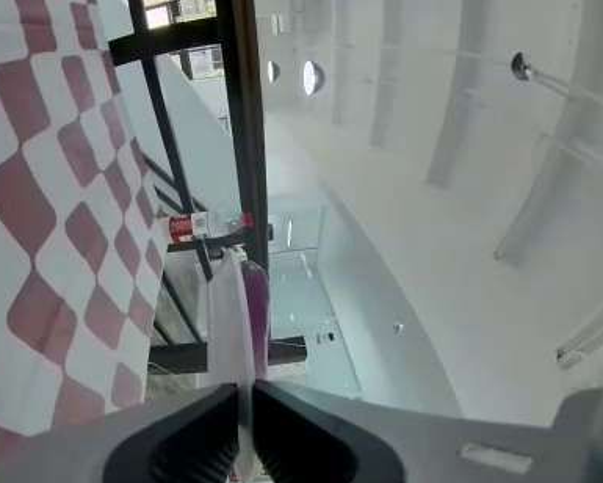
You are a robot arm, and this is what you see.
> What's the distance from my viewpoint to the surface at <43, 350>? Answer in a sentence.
From where the picture was taken, the surface at <43, 350> is about 0.120m away.
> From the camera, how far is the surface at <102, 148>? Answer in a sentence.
The surface at <102, 148> has a depth from the camera of 0.285m.
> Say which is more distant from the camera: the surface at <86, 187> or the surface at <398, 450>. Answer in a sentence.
Between the surface at <86, 187> and the surface at <398, 450>, the greater distance from the camera belongs to the surface at <86, 187>.
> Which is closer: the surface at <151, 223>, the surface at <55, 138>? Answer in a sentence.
When the surface at <151, 223> and the surface at <55, 138> are compared by distance to the camera, the closer is the surface at <55, 138>.
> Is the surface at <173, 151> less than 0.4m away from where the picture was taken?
no
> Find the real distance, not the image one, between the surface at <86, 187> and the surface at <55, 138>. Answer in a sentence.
The straight-line distance between the surface at <86, 187> and the surface at <55, 138> is 0.081m.
